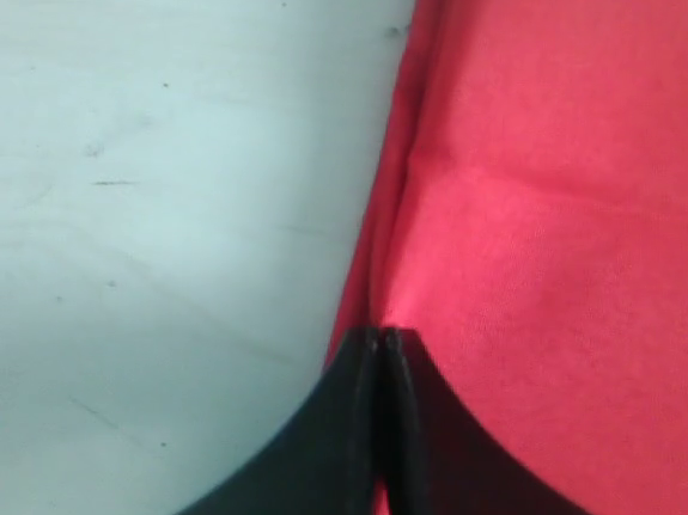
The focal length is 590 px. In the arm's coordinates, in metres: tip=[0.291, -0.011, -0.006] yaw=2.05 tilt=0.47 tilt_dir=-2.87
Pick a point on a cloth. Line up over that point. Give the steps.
Cloth: pixel (576, 252)
Spot straight below the gripper: (380, 360)
Gap right in the picture ≈ 0.045 m
Gap up in the picture ≈ 0.025 m
Picture right, in the arm's axes = (cos(yaw), sin(yaw)) = (cos(2.05), sin(2.05)) = (-0.461, 0.887)
Picture up, in the arm's axes = (-sin(yaw), cos(yaw)) = (-0.887, -0.461)
Move = gap right × picture right + gap up × picture up = 0.045 × (-0.461, 0.887) + 0.025 × (-0.887, -0.461) = (-0.043, 0.028) m
New position = tip + move = (0.291, -0.011) + (-0.043, 0.028) = (0.248, 0.017) m
Length of the move = √((-0.043)² + 0.028²) = 0.051 m
Already lined up (within 0.02 m)? 0.051 ≥ 0.02, so no
